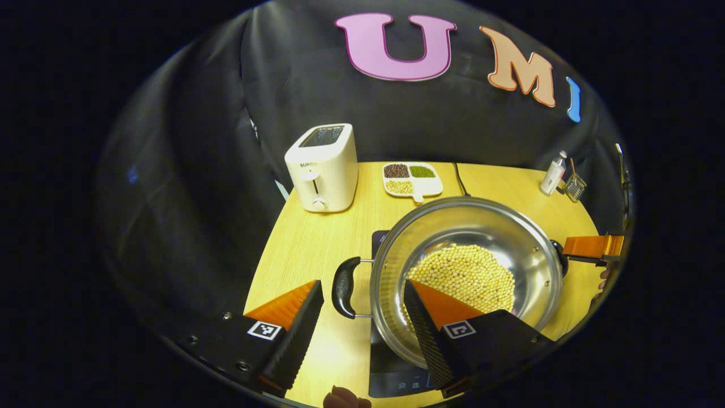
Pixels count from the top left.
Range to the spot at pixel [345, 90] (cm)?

38.2

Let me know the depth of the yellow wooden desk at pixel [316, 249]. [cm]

32.1

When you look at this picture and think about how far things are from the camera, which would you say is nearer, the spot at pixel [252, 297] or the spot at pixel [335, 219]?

spot at pixel [252, 297]

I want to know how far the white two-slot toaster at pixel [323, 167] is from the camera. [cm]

29.9

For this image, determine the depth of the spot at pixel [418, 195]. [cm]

40.2

